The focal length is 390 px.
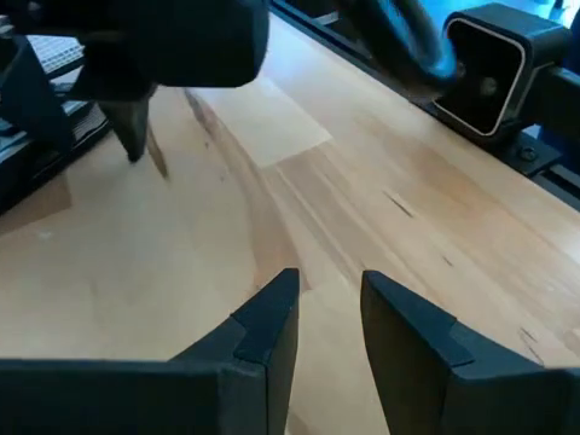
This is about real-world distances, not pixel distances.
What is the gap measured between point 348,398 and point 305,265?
53mm

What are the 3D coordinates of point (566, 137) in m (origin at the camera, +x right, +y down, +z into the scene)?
(0.115, -0.033, 0.160)

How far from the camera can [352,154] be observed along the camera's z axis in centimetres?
20.1

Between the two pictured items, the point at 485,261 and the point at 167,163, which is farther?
the point at 167,163

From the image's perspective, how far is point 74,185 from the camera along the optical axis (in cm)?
21.0

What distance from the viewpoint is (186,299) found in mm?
151

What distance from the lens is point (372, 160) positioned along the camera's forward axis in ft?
0.644

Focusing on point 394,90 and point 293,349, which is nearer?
point 293,349

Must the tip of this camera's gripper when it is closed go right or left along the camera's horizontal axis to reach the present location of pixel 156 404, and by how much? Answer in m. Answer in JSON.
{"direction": "left", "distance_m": 0.024}

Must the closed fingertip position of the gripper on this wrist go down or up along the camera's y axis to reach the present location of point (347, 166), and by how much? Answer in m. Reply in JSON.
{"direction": "up", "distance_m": 0.046}

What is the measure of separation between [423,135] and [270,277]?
11.4 centimetres

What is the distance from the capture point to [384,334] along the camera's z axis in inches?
3.26

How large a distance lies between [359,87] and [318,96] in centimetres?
2.7

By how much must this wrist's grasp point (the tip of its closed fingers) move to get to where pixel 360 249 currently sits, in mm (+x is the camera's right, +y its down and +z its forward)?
(17, -7, 49)

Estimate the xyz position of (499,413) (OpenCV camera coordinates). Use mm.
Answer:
(24, 23, 44)

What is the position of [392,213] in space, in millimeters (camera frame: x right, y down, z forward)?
(44, -2, 170)

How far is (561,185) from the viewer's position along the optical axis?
0.557ft

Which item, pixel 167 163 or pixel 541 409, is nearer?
pixel 541 409

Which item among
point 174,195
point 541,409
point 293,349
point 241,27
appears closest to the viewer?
point 541,409

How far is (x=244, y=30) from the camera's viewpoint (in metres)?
0.135

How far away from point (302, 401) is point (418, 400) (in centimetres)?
6.2

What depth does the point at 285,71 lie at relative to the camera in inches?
10.71

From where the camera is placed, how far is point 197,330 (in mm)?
142

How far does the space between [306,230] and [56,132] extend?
0.148 m

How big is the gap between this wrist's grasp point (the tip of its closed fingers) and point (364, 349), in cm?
3.4

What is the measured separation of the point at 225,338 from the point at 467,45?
17.2cm

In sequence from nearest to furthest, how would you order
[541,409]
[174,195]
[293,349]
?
[541,409] → [293,349] → [174,195]
